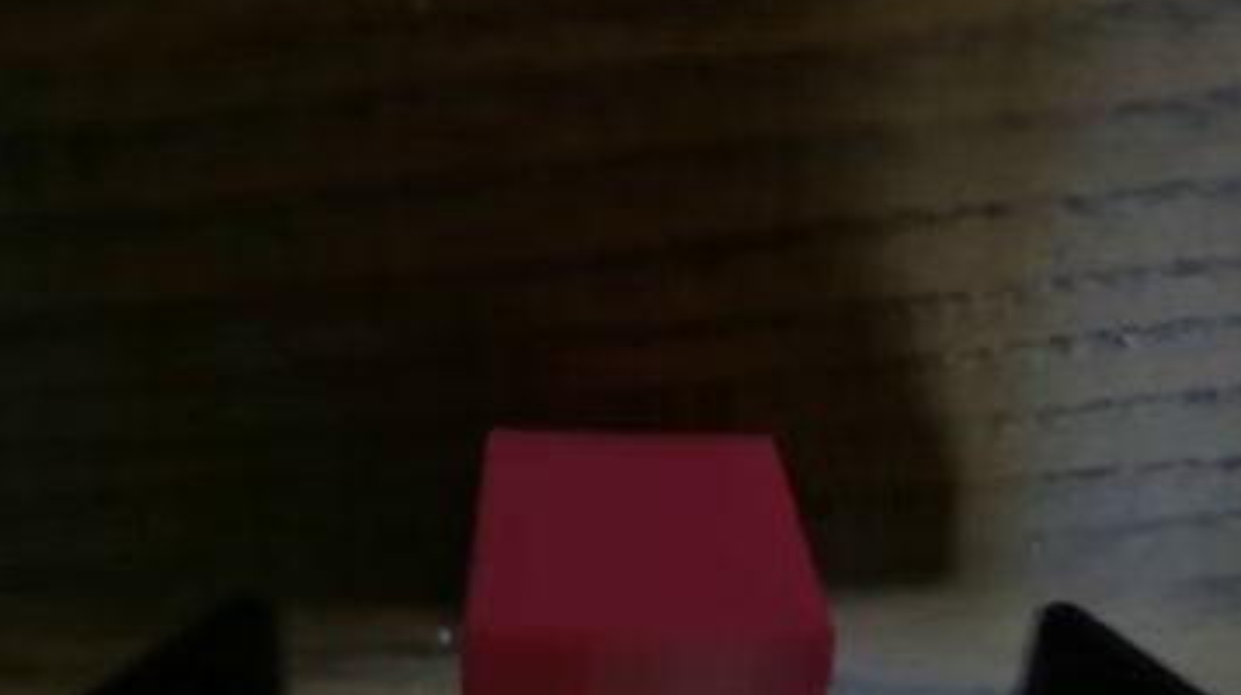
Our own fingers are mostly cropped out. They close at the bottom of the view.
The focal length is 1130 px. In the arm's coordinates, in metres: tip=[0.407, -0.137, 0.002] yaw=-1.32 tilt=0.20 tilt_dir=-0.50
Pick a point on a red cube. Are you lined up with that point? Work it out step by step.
Red cube: pixel (648, 616)
Going straight down, the gripper lands at: (638, 669)
Offset right in the picture ≈ -0.001 m
Offset up in the picture ≈ 0.018 m
Picture right, in the arm's axes = (cos(yaw), sin(yaw)) = (cos(-1.32), sin(-1.32)) = (0.248, -0.969)
Picture up, in the arm's axes = (-sin(yaw), cos(yaw)) = (0.969, 0.248)
Move = offset right × picture right + offset up × picture up = -0.001 × (0.248, -0.969) + 0.018 × (0.969, 0.248) = (0.017, 0.005) m
Target = tip + move = (0.407, -0.137) + (0.017, 0.005) = (0.424, -0.132) m
Length of the move = √(0.017² + 0.005²) = 0.018 m
Lined up (within 0.02 m)? 0.018 < 0.02, so yes
